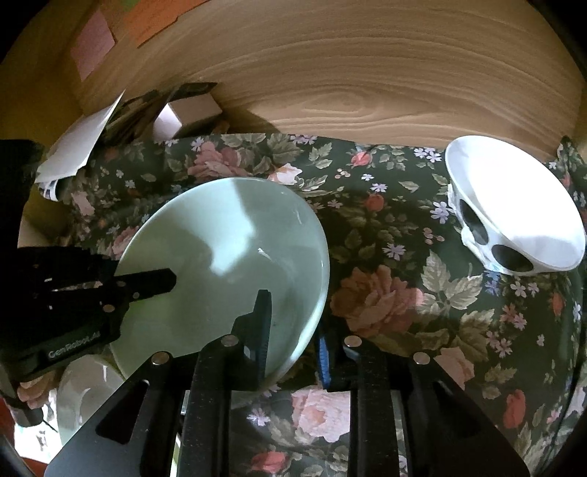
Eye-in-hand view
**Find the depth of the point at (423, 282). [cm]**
13.4 cm.

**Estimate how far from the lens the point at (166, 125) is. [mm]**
196 mm.

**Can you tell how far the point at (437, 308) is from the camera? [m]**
0.121 m.

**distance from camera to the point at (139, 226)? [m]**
0.246 m.

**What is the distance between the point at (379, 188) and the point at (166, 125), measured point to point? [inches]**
9.0 in.

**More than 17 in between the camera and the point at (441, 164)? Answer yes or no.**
No.

